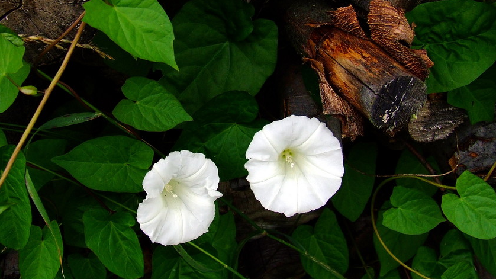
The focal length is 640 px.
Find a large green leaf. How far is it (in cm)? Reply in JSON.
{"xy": [220, 50], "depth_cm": 43.3}
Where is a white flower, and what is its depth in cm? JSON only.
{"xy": [294, 165], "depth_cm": 41.6}
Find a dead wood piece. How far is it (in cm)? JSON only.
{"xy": [435, 119], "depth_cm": 42.3}
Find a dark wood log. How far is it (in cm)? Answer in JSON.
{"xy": [360, 62], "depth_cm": 38.1}
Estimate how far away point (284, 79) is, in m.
0.446
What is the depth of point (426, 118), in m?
0.422
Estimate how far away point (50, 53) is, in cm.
39.0
